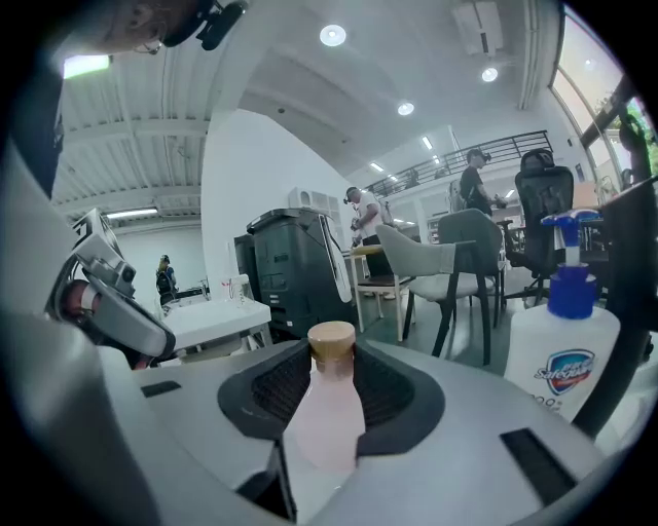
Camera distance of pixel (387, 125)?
168.0 inches.
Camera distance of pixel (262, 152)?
83.9 inches.
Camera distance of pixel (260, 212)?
82.1 inches.
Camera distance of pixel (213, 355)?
18.3 inches.
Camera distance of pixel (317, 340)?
3.9 inches.
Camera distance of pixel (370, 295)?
88.1 inches.
